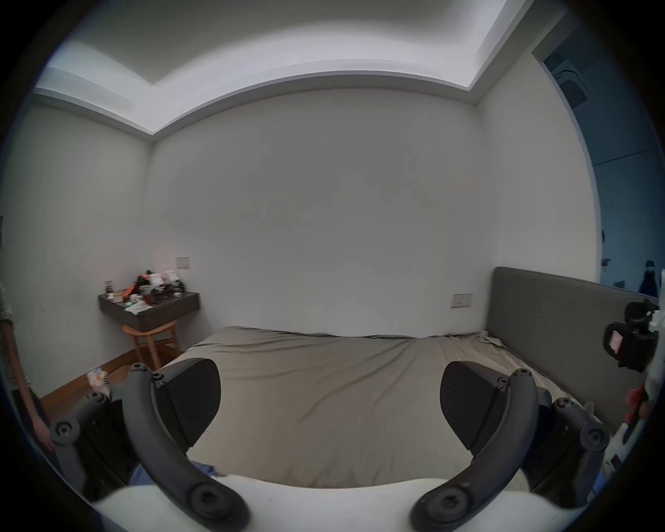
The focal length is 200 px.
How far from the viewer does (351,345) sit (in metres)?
1.15

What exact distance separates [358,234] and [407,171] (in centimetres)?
53.1

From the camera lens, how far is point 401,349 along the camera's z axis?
3.498 feet

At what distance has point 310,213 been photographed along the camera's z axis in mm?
1215

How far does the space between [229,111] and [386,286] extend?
190.7 cm

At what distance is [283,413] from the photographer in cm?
57.2

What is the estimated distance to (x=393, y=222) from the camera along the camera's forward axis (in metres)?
1.17

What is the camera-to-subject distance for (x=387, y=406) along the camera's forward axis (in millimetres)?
611

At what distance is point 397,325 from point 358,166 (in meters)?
1.08

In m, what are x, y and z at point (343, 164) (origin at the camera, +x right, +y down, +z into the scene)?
(0.066, -0.661, 1.162)

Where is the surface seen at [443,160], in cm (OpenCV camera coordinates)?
(75.8, -73.2, 108.6)

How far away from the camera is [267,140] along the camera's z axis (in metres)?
1.19

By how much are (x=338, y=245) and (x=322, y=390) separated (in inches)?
32.35

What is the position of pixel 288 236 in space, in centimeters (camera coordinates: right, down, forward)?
(-28.5, -19.9, 124.3)

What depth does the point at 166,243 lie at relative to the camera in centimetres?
136.0

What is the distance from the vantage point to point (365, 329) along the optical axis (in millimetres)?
1259

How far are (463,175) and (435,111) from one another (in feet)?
1.79

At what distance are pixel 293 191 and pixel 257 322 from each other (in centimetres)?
95.4
